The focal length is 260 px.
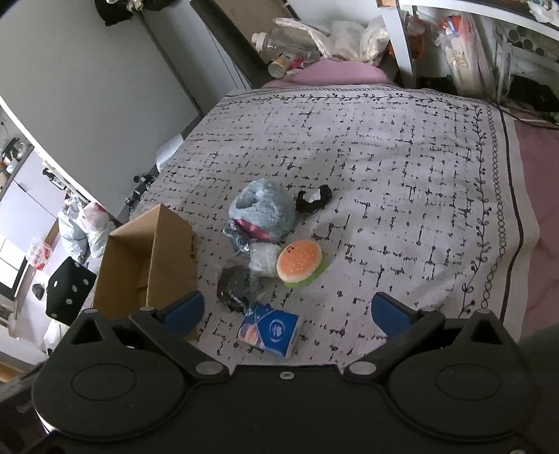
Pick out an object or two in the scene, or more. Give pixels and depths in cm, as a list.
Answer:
- blue tissue pack [269, 330]: 27.9 cm
- bedspread [401, 182]: 34.0 cm

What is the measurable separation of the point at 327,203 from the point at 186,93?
159.9 centimetres

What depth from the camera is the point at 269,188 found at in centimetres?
34.3

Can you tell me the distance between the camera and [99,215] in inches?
47.72

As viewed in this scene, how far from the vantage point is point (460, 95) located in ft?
2.043

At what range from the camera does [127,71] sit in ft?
3.532

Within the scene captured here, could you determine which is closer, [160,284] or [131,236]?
[160,284]

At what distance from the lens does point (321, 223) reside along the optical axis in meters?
0.350

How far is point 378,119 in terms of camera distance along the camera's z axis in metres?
0.429

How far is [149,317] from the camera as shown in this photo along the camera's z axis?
0.078 metres

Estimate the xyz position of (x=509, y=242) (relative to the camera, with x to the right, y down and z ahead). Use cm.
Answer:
(27.0, 1.5, 23.1)

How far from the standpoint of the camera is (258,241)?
34.6 cm

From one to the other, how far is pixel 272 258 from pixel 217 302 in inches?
4.28

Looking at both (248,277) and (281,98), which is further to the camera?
(281,98)

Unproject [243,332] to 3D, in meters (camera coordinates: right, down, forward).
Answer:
(-0.052, 0.121, 0.290)

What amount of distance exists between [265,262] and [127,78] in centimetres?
148.6

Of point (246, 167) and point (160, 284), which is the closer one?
point (160, 284)

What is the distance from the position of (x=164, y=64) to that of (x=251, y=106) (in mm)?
1200
